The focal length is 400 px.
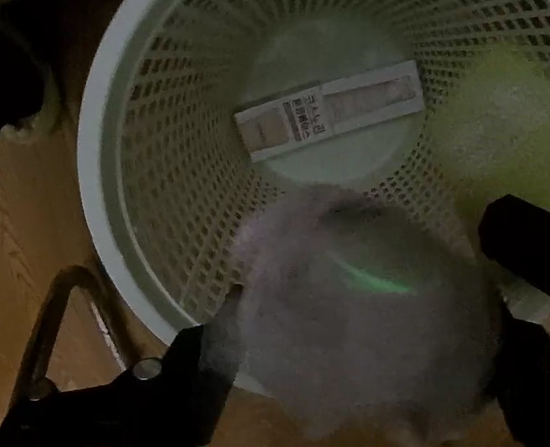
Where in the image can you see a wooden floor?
[2,260]

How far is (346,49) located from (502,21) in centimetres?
15.8

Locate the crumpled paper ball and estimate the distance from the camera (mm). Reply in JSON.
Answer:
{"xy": [361, 331], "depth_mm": 82}

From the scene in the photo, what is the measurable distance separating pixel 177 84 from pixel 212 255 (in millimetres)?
96

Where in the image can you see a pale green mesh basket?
[100, 162]

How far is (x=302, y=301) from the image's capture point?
0.290 ft

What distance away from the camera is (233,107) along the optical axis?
31.6 centimetres

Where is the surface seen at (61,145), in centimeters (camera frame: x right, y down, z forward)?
(-22.8, -7.4, 37.3)

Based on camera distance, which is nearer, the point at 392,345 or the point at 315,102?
the point at 392,345

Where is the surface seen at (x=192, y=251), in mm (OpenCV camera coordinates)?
(-45, 15, 216)

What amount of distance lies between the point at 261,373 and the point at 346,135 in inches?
11.65

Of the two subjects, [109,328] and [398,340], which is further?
[109,328]

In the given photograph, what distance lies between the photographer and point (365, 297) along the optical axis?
0.277 feet

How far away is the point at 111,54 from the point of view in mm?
123

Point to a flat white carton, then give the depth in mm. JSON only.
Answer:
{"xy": [328, 119], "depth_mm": 336}

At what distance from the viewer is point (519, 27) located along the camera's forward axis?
0.16 meters

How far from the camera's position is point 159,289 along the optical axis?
0.588 feet

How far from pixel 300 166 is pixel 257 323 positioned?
285 mm

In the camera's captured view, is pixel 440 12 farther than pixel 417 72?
No

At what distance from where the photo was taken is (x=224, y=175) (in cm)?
28.2

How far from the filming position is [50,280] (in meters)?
0.45
